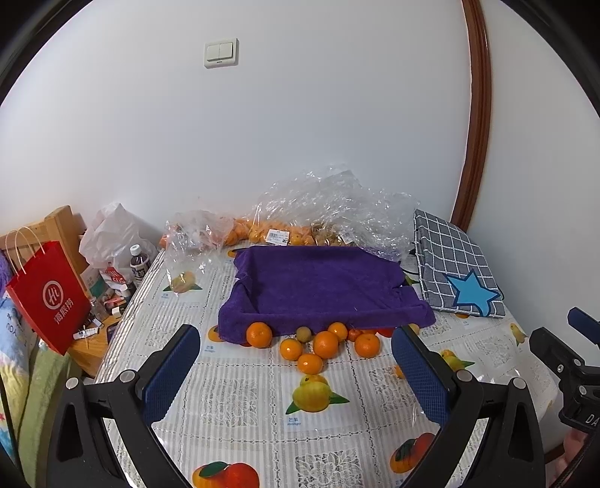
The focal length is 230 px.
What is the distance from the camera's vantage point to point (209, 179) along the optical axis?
596 millimetres

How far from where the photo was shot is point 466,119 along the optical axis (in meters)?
0.505

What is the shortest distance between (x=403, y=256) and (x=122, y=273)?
75.4cm

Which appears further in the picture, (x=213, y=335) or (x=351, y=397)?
(x=213, y=335)

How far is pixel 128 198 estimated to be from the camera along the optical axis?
0.589 meters

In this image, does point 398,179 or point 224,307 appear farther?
point 398,179

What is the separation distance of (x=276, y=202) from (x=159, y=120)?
1.406 ft

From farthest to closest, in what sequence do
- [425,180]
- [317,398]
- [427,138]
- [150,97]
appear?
[425,180]
[427,138]
[150,97]
[317,398]

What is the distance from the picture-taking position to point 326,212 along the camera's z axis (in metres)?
0.598

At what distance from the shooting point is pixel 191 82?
16.92 inches

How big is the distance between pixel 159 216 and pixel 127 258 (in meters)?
0.184

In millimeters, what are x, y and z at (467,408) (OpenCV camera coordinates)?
(55, 47, 47)

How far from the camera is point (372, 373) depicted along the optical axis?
0.309 m

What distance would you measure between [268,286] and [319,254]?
0.146 meters

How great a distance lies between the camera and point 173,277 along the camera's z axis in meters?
0.433

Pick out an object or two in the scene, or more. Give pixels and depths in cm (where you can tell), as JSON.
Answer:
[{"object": "blue star", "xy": [456, 282], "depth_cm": 45.7}, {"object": "purple towel", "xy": [319, 285], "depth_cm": 46.8}, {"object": "red paper bag", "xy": [49, 297]}]

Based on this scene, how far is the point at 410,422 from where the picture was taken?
0.765ft

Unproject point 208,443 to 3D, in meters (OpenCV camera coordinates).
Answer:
(-0.111, 0.230, 0.207)
